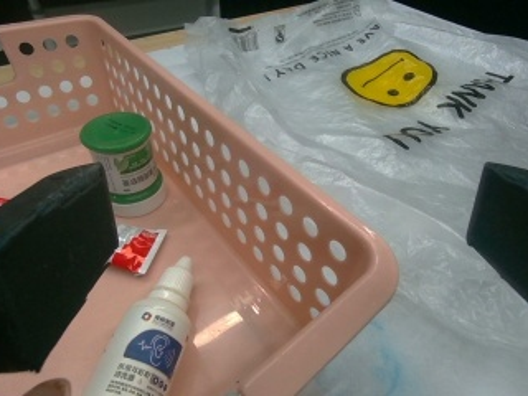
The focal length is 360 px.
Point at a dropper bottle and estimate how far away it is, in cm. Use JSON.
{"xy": [147, 342], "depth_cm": 14.5}
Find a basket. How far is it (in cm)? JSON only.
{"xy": [320, 248], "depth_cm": 14.4}
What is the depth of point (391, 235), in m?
0.233
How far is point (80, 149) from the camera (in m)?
0.280
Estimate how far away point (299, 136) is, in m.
0.301
